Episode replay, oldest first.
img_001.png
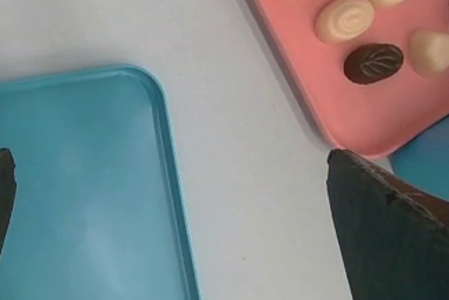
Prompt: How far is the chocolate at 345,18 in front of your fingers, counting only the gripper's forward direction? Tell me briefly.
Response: Approximately 16.2 cm.

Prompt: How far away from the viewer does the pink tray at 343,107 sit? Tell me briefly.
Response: The depth is 33.6 cm.

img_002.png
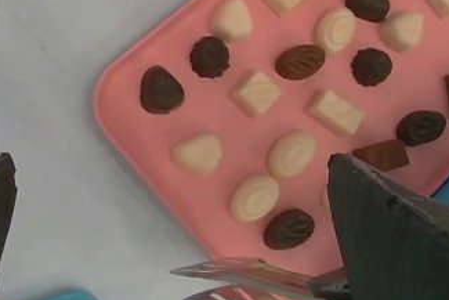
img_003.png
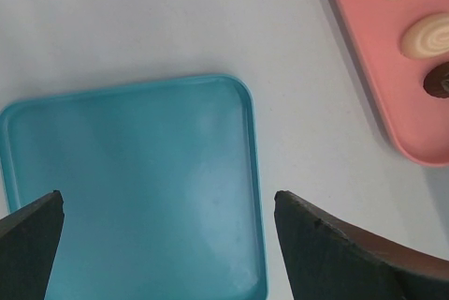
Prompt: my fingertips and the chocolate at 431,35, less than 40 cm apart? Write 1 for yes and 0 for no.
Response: 1

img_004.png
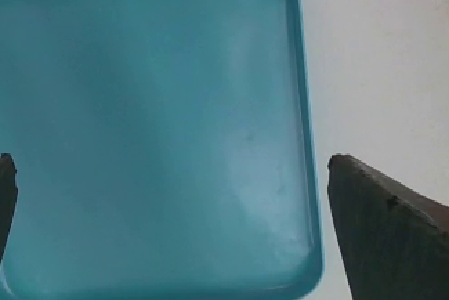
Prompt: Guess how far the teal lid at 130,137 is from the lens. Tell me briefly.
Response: I'd estimate 29.8 cm.

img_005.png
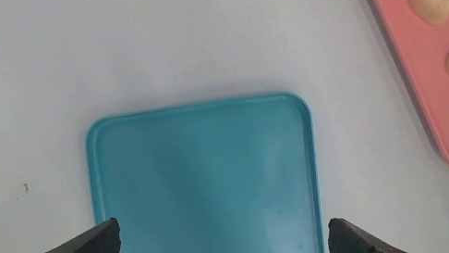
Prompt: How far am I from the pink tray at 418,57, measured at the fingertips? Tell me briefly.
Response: Approximately 22.2 cm.

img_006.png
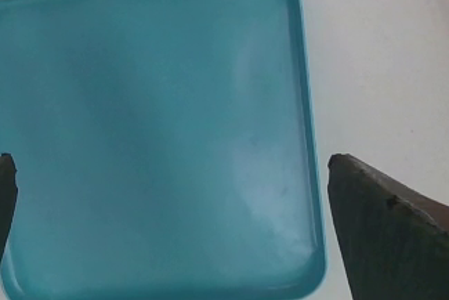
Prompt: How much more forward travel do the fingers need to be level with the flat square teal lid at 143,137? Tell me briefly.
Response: 9.8 cm forward.

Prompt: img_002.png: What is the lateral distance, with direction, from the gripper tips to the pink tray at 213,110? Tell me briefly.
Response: Just about 3.0 cm right.

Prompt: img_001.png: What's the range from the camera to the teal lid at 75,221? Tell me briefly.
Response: About 29.5 cm from the camera.

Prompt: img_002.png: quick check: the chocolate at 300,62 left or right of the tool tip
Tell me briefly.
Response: Hmm, right.

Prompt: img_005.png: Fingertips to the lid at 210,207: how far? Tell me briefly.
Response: 15.8 cm in a straight line.

